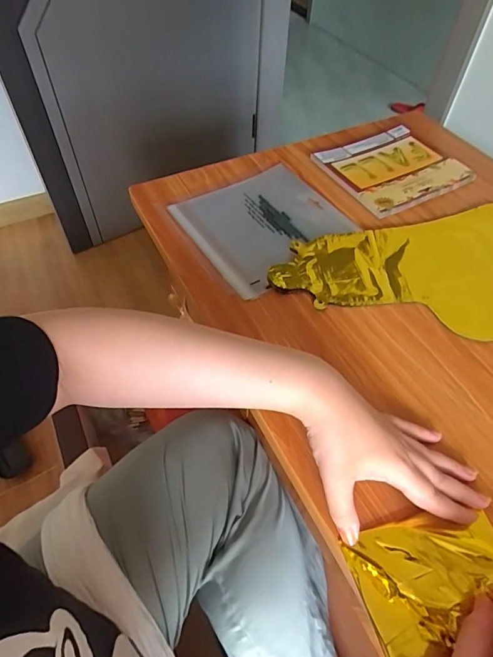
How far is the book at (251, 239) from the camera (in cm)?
56.2
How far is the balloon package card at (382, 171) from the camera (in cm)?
63.6
